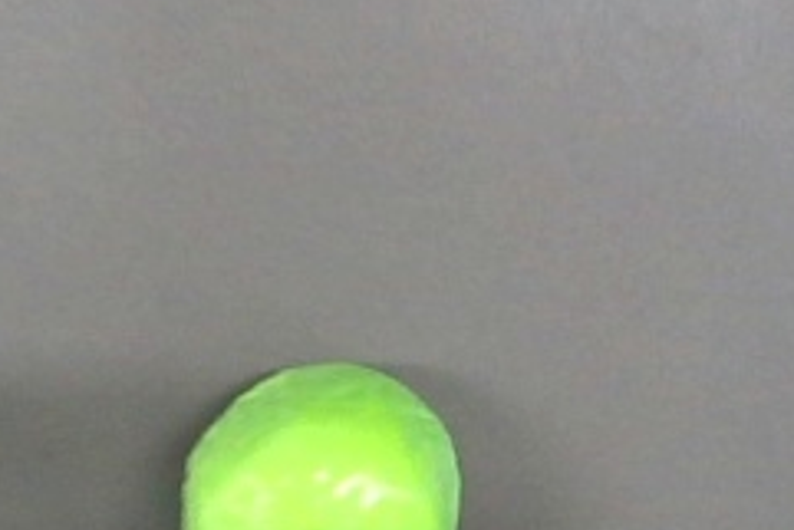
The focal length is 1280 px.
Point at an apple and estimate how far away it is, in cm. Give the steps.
Position in the image: (317, 518)
Edges: (182, 518), (459, 518)
Size in the image = 459 - 182 = 277 px
Physical size ≈ 6.7 cm
Depth = focal length × physical size / size in the image = 1280 × 6.7 / 277 = 31.0 cm
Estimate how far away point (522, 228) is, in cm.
35.5
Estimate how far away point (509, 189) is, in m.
0.353
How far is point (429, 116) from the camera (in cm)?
35.0
